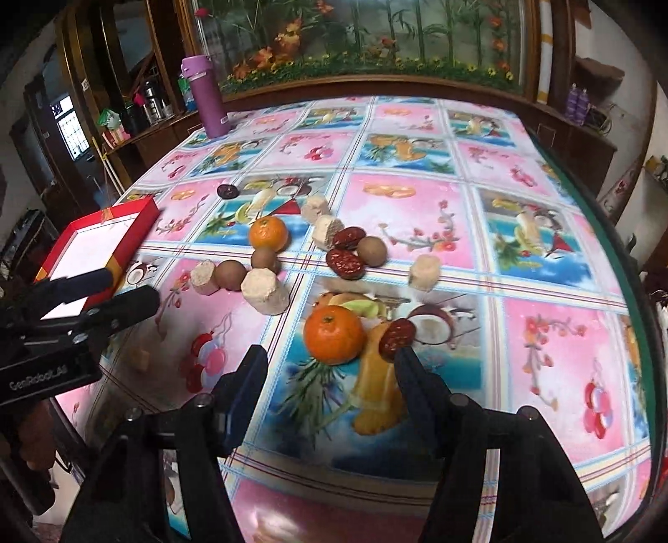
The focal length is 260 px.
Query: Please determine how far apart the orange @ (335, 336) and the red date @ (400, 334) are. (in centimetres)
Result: roughly 3.8 centimetres
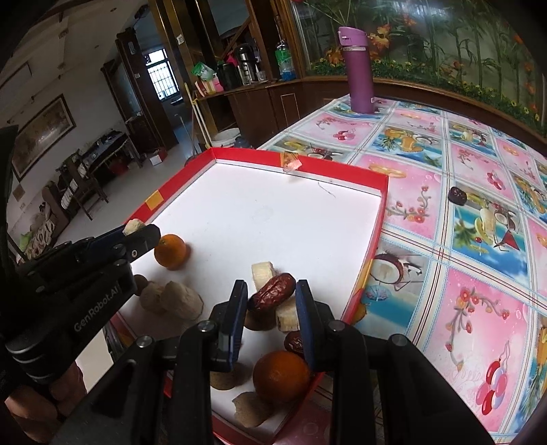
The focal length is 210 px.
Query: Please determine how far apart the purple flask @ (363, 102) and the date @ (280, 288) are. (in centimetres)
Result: roughly 48.1 centimetres
